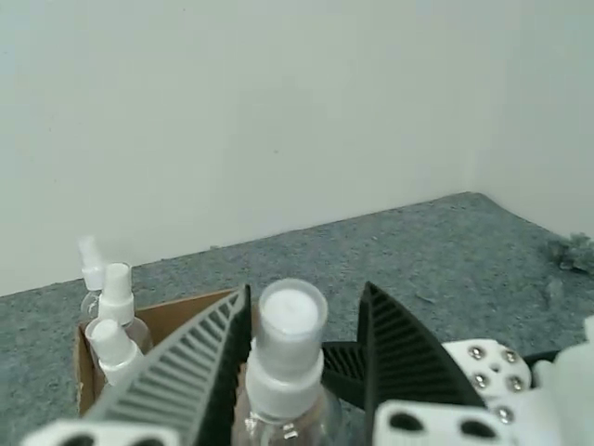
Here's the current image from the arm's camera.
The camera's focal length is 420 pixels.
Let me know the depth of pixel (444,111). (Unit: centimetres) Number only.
71.6
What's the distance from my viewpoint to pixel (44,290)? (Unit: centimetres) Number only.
48.7
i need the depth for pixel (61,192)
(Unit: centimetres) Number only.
46.1
